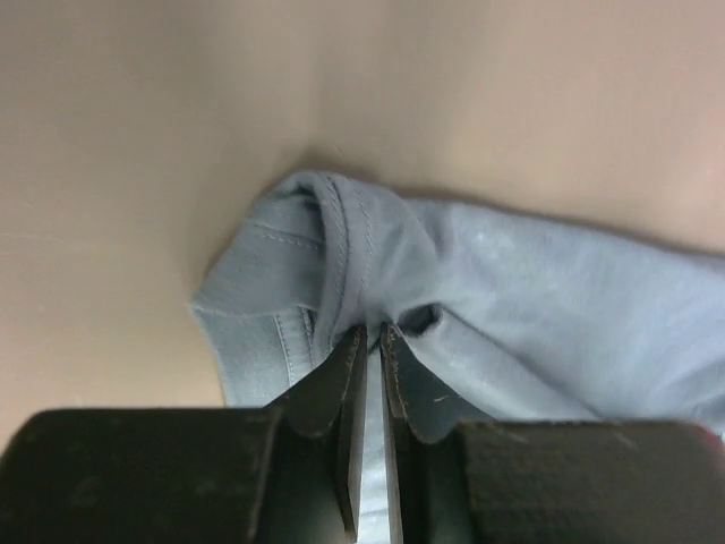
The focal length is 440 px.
the spot at 501,122 camera range: 12.0 cm
the spot at 444,218 camera range: 12.7 cm
the spot at 390,370 camera range: 10.4 cm
the spot at 446,219 camera range: 12.7 cm
the spot at 658,410 camera range: 22.7 cm
the spot at 272,491 camera range: 3.8 cm
